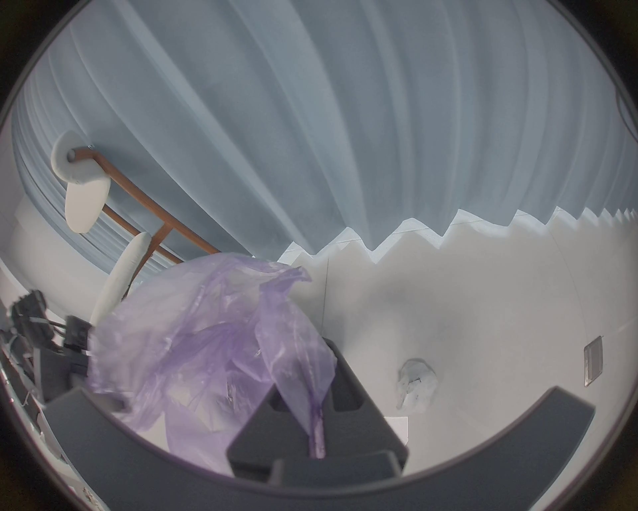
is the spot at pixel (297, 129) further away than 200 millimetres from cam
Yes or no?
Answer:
Yes.
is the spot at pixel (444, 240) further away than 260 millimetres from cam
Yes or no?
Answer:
Yes.
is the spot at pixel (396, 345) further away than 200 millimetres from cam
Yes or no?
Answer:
Yes.
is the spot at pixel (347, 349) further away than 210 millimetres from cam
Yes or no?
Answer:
Yes.
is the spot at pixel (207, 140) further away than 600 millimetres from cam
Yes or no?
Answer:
No.
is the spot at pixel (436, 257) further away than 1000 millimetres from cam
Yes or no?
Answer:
No.
